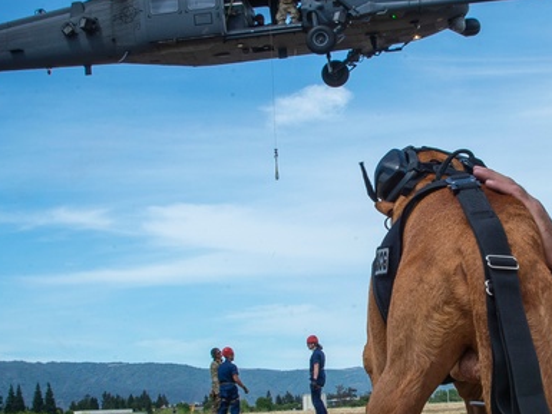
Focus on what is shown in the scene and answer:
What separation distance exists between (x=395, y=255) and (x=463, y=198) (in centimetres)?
31

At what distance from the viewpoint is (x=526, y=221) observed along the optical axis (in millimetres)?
2783

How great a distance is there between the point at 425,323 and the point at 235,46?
20.3 metres

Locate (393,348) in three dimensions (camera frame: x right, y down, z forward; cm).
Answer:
(32, 39, 263)

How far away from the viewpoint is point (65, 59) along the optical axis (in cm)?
2361

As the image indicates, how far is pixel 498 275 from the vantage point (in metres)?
2.50

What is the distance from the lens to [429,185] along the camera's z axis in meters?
2.91

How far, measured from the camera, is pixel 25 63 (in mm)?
24141

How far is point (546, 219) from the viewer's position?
9.47ft

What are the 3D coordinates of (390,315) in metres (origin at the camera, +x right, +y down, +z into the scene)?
(0.32, 0.31, 2.72)

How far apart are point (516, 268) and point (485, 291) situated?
0.10 m

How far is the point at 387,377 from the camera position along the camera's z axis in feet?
8.59

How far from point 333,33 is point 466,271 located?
18865mm

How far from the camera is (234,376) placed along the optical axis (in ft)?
70.8

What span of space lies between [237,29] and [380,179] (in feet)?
64.7

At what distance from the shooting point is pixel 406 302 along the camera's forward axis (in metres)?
2.65

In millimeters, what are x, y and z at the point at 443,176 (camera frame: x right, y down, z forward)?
(505, -91, 2896)
